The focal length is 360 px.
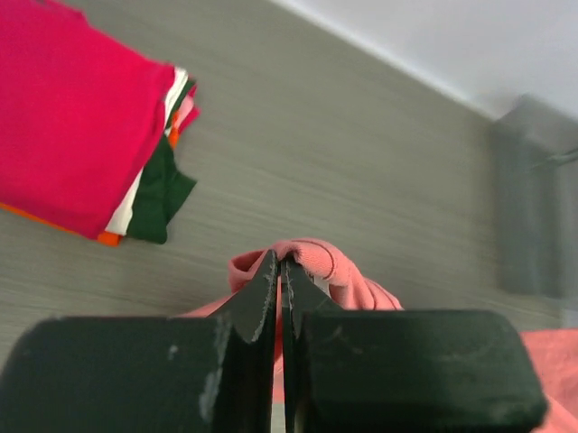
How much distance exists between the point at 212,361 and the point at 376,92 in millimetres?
701

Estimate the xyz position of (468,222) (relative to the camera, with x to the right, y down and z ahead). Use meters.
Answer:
(0.348, 0.008, 0.688)

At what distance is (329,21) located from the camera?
2.116 ft

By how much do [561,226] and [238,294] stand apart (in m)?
0.954

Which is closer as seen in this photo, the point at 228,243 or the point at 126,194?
the point at 126,194

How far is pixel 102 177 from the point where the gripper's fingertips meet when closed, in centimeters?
25.8

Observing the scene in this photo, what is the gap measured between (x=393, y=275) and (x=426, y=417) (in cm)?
58.5

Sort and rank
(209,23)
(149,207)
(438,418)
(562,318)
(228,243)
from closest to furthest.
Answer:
1. (438,418)
2. (149,207)
3. (228,243)
4. (209,23)
5. (562,318)

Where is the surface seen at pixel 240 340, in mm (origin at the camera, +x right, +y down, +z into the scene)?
(-6, 14, 41)

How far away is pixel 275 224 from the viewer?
20.48 inches

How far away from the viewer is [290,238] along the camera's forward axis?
525 mm

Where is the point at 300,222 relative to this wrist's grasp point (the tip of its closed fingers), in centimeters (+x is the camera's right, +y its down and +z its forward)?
(1.9, -1.2, 38.8)

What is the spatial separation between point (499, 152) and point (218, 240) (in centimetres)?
63.9

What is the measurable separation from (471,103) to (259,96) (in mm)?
498

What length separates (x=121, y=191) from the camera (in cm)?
35.0

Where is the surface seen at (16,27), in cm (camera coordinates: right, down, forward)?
(-26.0, -18.2, 33.5)

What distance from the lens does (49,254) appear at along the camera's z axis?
1.303 feet

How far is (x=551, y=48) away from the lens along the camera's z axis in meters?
0.619

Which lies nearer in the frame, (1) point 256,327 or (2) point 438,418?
(2) point 438,418

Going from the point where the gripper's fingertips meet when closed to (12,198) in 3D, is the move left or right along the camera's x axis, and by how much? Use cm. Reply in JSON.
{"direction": "left", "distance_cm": 23.9}

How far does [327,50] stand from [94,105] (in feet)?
1.437

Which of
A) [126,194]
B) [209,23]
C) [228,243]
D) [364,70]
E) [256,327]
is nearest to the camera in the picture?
[256,327]

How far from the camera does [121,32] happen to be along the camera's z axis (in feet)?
1.605

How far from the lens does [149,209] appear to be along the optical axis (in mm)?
403

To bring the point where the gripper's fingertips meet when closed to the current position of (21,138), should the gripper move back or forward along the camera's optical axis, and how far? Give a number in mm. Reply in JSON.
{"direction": "forward", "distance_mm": 158}

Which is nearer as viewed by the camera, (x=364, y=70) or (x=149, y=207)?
(x=149, y=207)

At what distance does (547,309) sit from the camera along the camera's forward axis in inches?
28.67
